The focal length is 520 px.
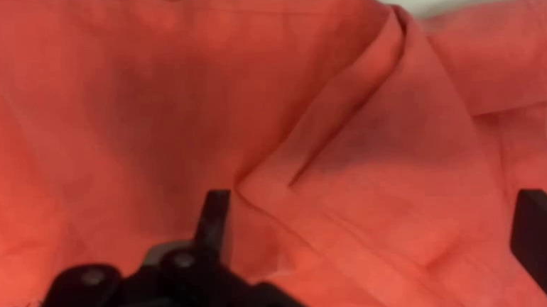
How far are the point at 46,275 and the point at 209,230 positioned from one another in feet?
0.40

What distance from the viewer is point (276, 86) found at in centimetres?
20.1

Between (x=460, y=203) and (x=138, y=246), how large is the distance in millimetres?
126

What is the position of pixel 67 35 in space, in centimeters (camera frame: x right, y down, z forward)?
(-6.6, -3.8, 16.5)

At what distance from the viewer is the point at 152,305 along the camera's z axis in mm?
112

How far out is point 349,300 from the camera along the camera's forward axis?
0.23 metres

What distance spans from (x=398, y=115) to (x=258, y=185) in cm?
6.0

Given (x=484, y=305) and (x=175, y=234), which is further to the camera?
(x=484, y=305)

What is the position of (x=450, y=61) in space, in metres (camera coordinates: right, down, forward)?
(0.068, -0.036, 0.201)

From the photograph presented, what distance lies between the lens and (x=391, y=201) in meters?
0.21

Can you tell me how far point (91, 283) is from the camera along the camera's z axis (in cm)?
10.5

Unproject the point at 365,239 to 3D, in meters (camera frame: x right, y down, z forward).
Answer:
(0.038, 0.035, 0.215)

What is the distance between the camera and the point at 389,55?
189 mm

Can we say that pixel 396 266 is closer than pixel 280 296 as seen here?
No

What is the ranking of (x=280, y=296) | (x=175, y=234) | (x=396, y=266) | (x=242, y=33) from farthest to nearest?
1. (x=396, y=266)
2. (x=242, y=33)
3. (x=175, y=234)
4. (x=280, y=296)

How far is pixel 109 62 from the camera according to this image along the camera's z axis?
0.17m

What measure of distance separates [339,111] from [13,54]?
4.42 inches

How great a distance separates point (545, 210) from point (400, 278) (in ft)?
0.29

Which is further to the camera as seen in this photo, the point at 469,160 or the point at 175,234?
the point at 469,160

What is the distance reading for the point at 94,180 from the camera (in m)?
0.17

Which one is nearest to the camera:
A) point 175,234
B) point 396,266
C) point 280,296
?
point 280,296

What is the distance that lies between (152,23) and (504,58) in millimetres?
132

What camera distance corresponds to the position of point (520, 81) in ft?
0.66
